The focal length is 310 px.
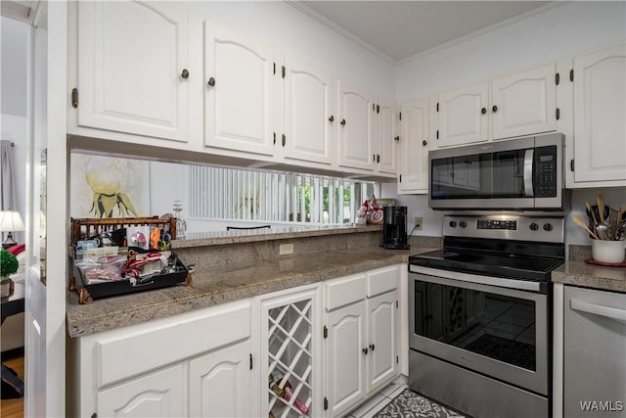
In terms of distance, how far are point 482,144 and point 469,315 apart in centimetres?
108

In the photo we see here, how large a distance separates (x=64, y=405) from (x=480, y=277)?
1.87m

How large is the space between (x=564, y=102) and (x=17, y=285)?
399 centimetres

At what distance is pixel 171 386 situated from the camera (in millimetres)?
1053

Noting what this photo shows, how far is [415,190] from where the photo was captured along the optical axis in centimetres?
243

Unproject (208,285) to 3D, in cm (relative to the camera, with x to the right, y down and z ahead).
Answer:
(-42, 31, 127)

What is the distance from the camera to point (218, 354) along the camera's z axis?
45.8 inches

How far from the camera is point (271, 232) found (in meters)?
1.97

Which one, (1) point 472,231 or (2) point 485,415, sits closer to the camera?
(2) point 485,415

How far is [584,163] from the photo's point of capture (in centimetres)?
174

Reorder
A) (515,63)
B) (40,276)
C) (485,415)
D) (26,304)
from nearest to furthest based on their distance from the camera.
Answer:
(40,276) < (26,304) < (485,415) < (515,63)

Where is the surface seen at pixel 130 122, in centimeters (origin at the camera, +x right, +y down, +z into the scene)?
(-72, -34, 123)

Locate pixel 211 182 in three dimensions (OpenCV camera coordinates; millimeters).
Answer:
(-1219, -318, 3758)

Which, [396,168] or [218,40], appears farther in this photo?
[396,168]

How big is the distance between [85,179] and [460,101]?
4239 millimetres

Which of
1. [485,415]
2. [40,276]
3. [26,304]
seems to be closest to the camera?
[40,276]

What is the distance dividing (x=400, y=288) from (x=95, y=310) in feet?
5.46

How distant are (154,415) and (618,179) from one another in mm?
2363

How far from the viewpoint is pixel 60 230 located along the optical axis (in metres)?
0.99

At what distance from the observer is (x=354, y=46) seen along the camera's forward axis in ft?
7.86

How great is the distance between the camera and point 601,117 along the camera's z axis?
1.70 m

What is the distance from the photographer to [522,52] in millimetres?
2150
